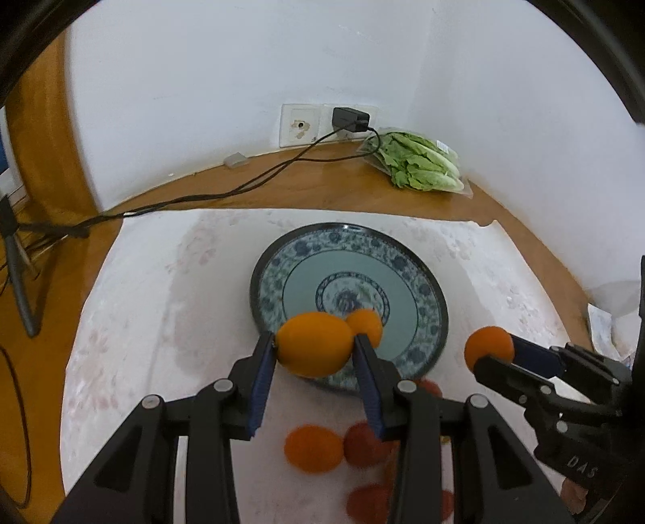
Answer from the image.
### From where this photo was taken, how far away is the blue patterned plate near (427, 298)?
Roughly 219 millimetres from the viewpoint.

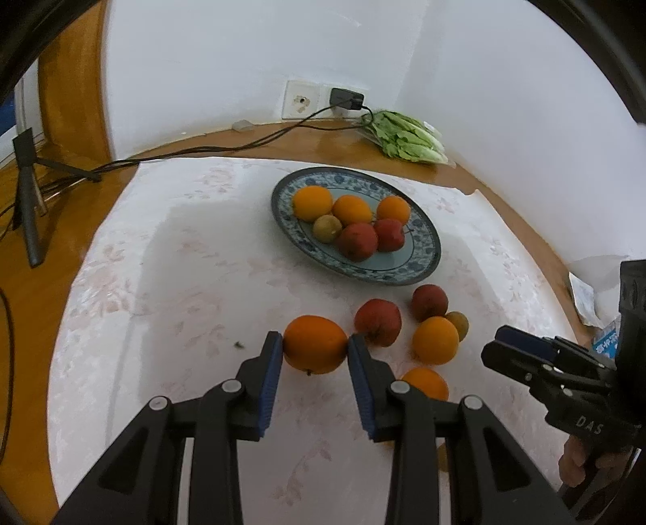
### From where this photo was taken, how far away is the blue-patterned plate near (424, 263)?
Roughly 215 millimetres from the viewpoint.

